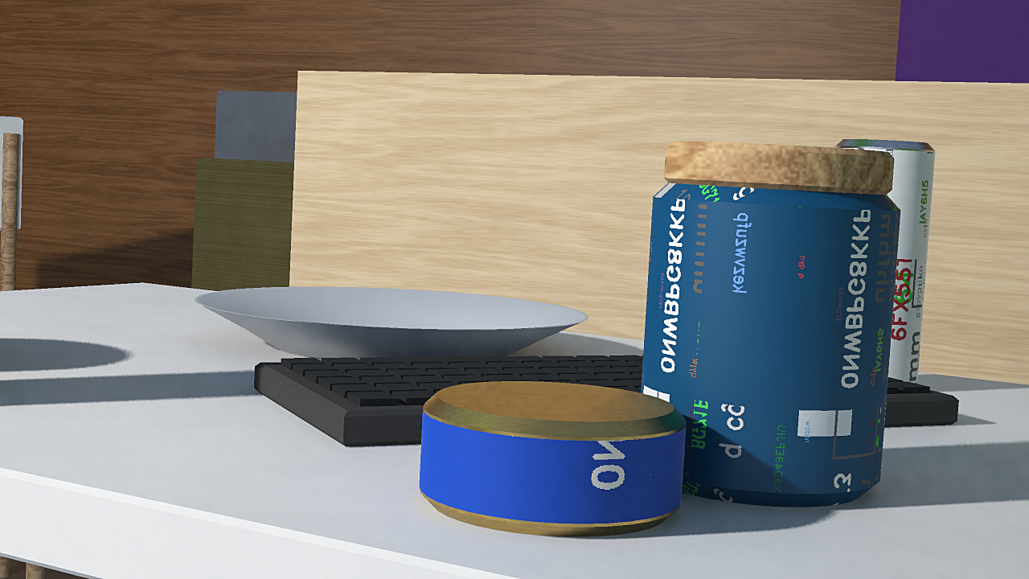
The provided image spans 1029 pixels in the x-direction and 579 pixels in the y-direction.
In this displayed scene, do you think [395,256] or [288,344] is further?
[395,256]

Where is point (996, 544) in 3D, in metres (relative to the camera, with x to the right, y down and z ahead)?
(0.151, 0.080, 0.449)

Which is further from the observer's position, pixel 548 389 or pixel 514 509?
pixel 548 389

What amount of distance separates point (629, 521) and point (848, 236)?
0.123m

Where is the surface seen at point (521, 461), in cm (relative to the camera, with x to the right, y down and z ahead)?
(0.2, 5.1, 42.5)

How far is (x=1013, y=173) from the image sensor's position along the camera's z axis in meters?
1.025

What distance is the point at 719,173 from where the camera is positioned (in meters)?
0.481

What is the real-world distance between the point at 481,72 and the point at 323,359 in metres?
2.603

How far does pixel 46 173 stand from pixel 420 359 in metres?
3.129

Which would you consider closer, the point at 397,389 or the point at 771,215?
the point at 771,215

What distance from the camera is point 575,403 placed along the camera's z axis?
0.460 metres

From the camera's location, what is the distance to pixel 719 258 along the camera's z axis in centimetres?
47.8

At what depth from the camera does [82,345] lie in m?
0.784

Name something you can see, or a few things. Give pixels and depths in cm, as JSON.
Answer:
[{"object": "jar", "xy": [773, 318], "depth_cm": 47.3}, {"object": "plate", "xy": [389, 314], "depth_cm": 92.3}]

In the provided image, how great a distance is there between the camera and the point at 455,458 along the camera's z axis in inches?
17.19

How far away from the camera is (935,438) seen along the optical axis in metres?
0.634

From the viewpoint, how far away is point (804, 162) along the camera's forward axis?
0.472 metres

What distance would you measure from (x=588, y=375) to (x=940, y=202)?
19.54 inches
